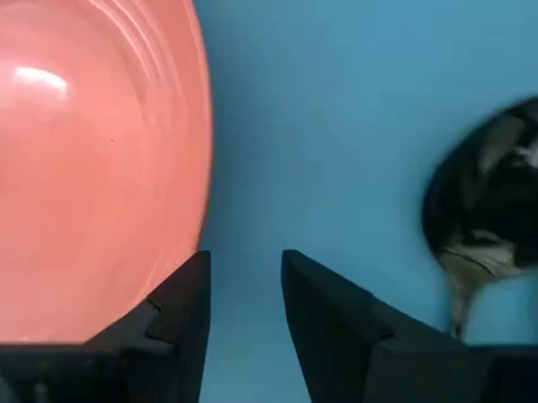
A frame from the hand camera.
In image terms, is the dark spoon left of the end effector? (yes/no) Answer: No
